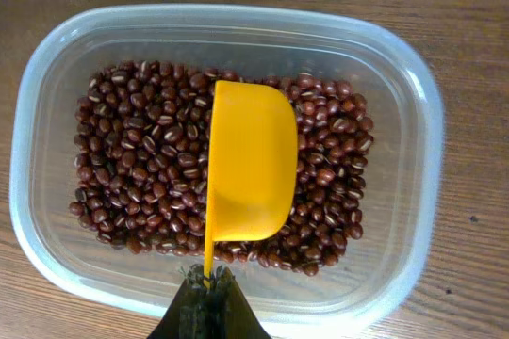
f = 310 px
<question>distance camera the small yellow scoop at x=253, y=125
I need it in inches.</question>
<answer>Around 4.0 in.</answer>
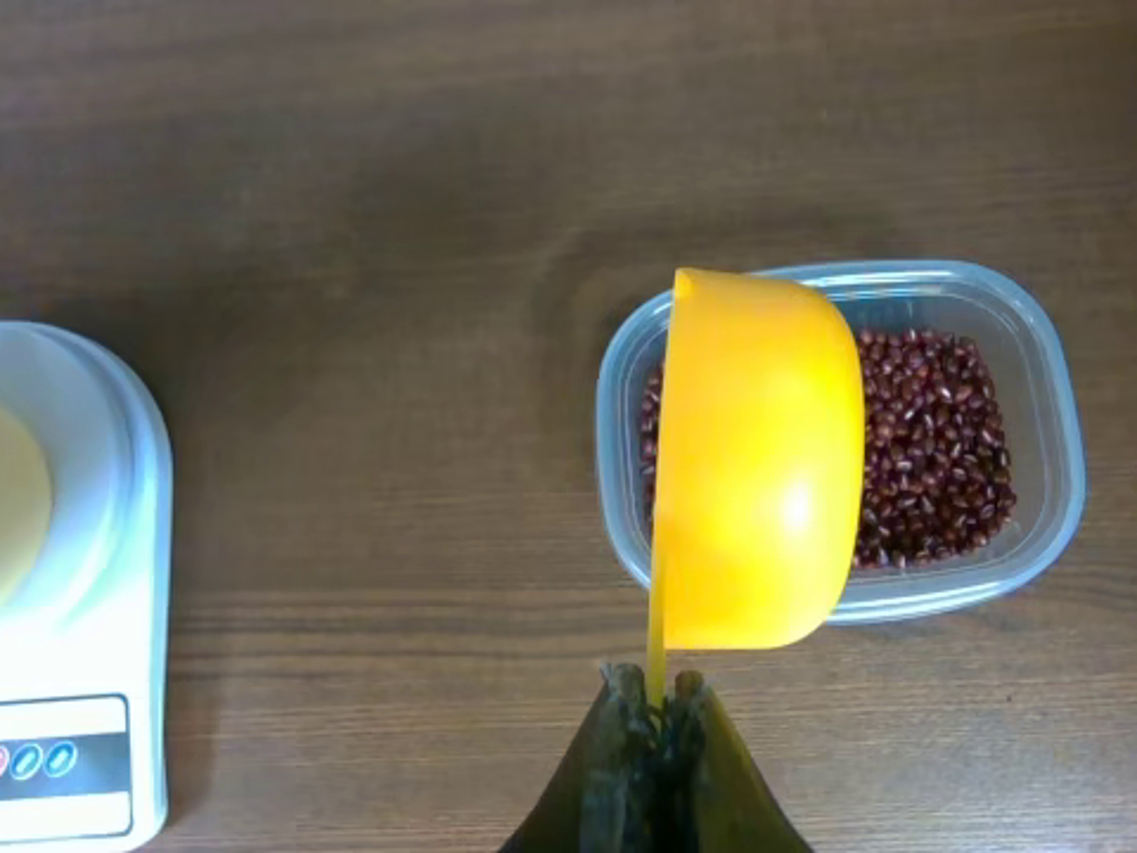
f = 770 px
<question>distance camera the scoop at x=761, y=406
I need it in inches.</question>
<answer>Around 3.8 in.</answer>
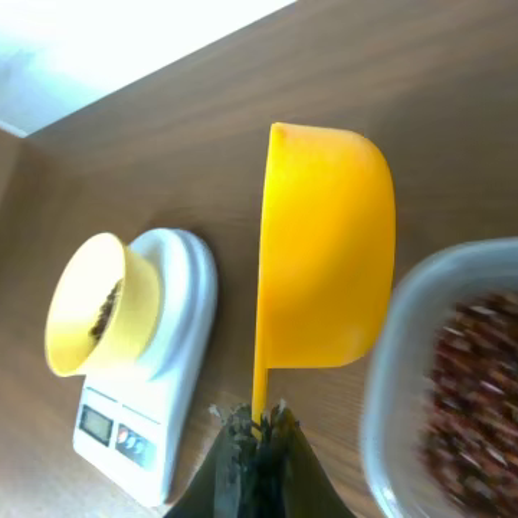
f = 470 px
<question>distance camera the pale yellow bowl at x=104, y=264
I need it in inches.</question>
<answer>Around 16.7 in.</answer>
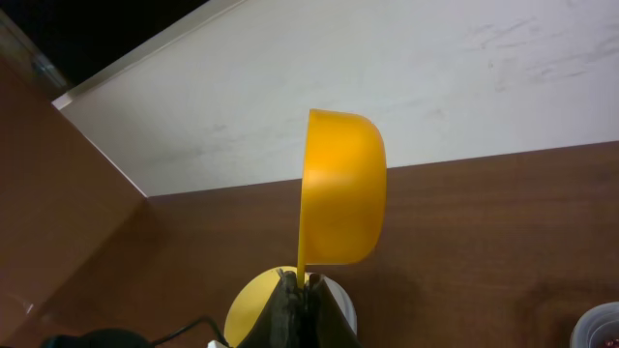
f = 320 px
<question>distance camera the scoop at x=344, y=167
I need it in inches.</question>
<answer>Around 3.7 in.</answer>
